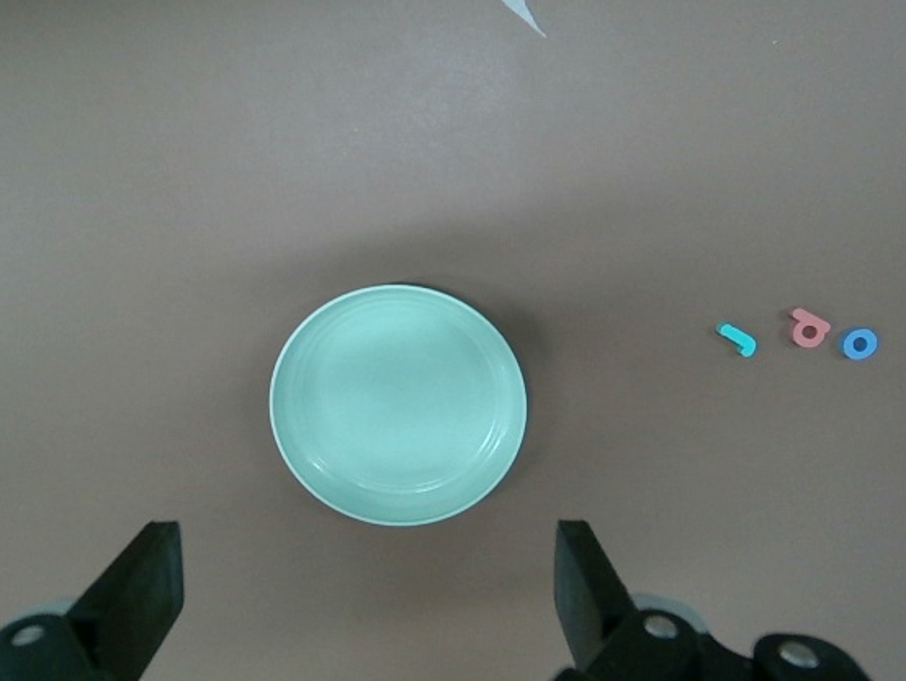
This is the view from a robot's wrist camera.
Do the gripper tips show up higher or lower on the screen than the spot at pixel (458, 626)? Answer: higher
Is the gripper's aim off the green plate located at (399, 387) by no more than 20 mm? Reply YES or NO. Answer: NO
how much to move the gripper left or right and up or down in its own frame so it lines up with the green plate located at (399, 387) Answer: right: 0.1 cm, down: 3.9 cm
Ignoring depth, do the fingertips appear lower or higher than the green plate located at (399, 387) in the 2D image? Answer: lower
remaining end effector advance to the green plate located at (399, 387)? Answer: 33.3 cm
